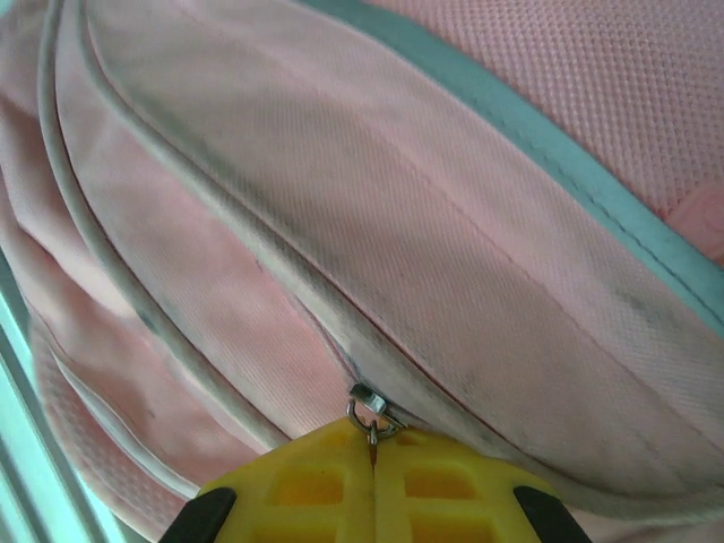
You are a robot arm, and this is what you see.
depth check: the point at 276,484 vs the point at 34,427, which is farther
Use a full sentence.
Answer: Between the point at 276,484 and the point at 34,427, the greater distance from the camera belongs to the point at 34,427.
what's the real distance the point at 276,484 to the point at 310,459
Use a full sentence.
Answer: As the crow flies, the point at 276,484 to the point at 310,459 is 0.3in.
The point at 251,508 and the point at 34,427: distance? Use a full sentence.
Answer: A straight line from the point at 251,508 to the point at 34,427 would be 9.6in long.
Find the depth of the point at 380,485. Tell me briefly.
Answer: The point at 380,485 appears at a camera distance of 2.5in.
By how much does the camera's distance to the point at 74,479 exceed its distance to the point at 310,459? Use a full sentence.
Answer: With the point at 310,459 set to zero depth, the point at 74,479 sits at 6.3in.
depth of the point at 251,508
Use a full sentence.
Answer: The distance between the lens and the point at 251,508 is 2.3in.
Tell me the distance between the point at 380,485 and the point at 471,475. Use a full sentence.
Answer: The distance from the point at 380,485 to the point at 471,475 is 0.6in.
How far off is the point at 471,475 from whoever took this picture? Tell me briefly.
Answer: From the lens, the point at 471,475 is about 2.7in away.
